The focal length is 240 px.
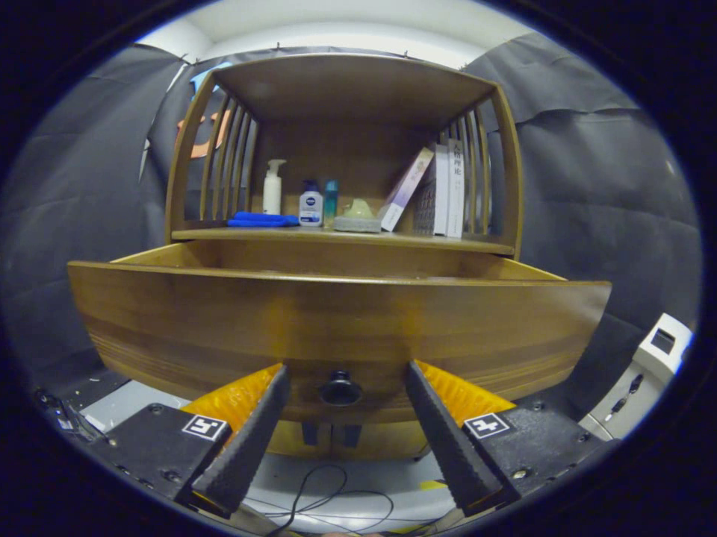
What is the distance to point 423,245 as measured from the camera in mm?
300

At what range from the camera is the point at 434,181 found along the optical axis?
47.6 centimetres

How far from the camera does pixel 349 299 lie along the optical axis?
125 mm

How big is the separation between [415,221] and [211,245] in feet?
1.60

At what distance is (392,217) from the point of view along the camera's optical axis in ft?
1.59

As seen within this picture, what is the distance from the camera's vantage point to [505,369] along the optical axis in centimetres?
15.1

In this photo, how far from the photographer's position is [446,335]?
0.14 metres

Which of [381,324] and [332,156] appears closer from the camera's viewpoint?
[381,324]

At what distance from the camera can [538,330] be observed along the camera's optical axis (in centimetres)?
14.5

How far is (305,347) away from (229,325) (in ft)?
0.16

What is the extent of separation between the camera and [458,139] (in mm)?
451

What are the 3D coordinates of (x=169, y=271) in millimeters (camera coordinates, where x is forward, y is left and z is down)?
(114, 116, 1)

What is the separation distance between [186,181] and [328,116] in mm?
433

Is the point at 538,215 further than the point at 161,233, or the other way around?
the point at 161,233

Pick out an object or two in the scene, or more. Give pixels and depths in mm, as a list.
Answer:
- blue cloth (262, 219): 474 mm
- wooden drawer (335, 321): 128 mm
- countertop (343, 237): 298 mm
- small white-and-blue bottle (311, 204): 576 mm
- small dark round knob (340, 389): 121 mm
- white pump bottle (272, 188): 519 mm

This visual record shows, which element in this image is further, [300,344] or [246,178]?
[246,178]

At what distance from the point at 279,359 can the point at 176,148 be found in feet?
1.24

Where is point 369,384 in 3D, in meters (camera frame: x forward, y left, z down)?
(0.142, -0.008, 0.088)
